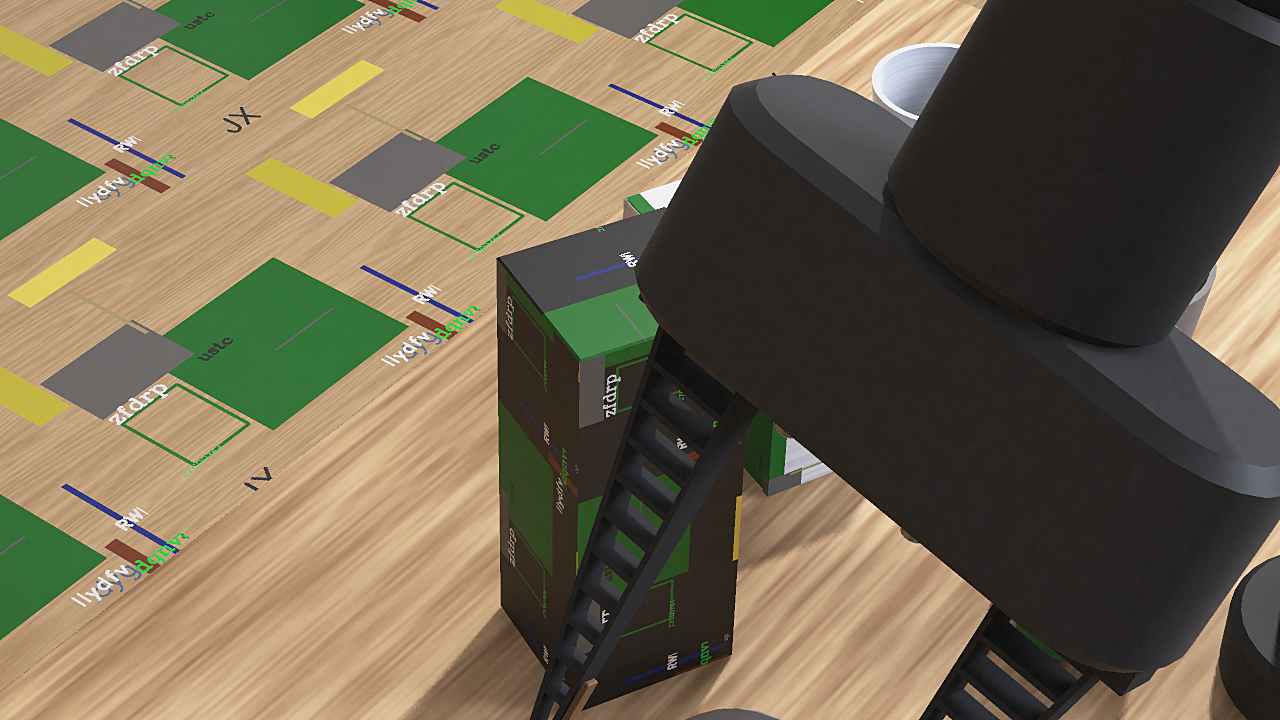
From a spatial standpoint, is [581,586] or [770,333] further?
[581,586]

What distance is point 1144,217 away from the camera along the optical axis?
509 millimetres

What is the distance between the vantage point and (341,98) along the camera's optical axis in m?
2.674

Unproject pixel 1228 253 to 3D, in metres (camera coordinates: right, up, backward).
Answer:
(0.283, 0.051, -1.339)

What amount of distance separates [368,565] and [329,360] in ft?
4.018

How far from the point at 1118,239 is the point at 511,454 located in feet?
1.920

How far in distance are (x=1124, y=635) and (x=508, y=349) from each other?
54.2cm

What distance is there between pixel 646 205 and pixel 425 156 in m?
1.397

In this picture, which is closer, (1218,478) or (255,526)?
(1218,478)

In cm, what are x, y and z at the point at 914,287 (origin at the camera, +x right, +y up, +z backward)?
(5.2, 1.4, -53.1)

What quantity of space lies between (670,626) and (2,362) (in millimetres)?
1386

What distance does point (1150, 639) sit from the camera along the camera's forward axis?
527 mm

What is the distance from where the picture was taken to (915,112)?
1.307 metres

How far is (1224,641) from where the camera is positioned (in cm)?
111.3

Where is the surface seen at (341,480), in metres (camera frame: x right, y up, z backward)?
(-0.129, -0.052, -1.201)

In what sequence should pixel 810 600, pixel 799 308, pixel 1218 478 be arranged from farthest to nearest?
pixel 810 600 → pixel 799 308 → pixel 1218 478

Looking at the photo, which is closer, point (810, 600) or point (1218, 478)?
point (1218, 478)

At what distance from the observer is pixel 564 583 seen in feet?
3.494

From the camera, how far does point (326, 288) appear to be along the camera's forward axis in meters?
2.448

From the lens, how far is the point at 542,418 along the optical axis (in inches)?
40.68

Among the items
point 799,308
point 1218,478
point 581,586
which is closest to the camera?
point 1218,478

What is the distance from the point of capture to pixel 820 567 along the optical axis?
1166 millimetres

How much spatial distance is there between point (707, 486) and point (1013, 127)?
0.411ft
